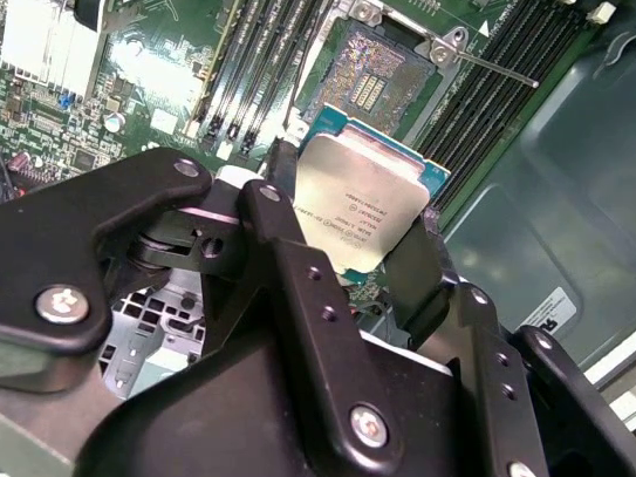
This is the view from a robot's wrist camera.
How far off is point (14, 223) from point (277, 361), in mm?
44 millimetres
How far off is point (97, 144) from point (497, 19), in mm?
232 millimetres
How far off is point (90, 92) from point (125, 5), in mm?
86 millimetres
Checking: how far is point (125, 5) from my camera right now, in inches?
7.1 inches
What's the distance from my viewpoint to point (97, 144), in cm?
27.0 centimetres
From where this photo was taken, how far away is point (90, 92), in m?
0.250 metres
